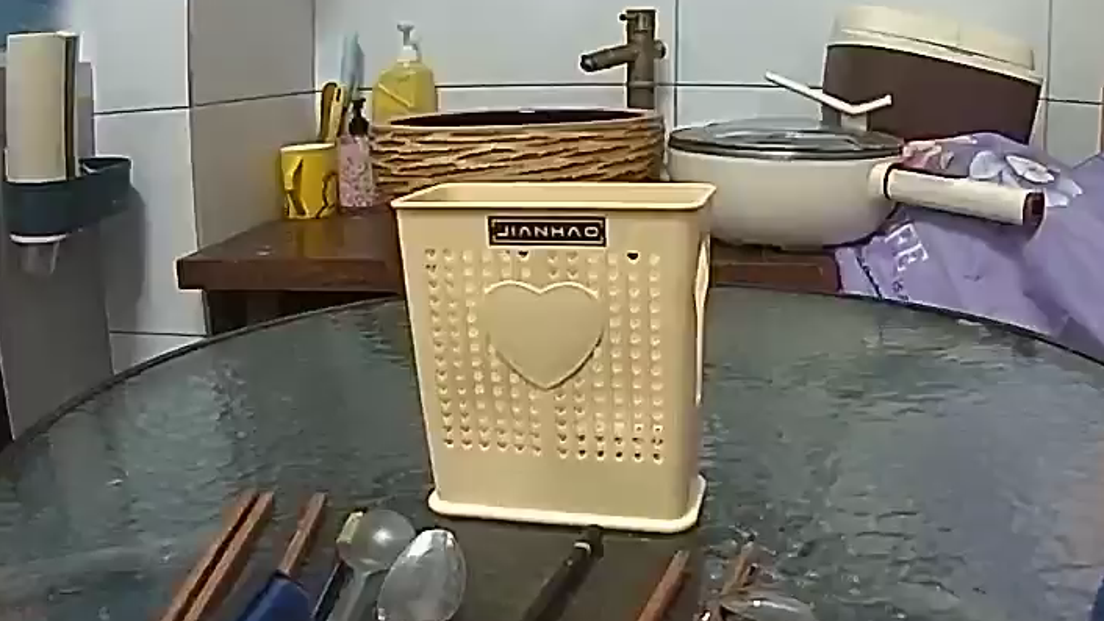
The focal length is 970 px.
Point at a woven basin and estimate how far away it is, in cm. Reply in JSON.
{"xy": [537, 144], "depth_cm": 107.5}
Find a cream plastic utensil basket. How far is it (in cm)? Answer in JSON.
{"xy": [554, 301], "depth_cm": 42.4}
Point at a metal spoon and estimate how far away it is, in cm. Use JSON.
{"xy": [424, 590], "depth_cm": 36.4}
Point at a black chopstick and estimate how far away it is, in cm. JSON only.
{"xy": [562, 582], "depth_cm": 39.4}
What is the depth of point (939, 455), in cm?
53.7
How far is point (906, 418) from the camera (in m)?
0.60
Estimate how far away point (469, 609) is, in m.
0.38
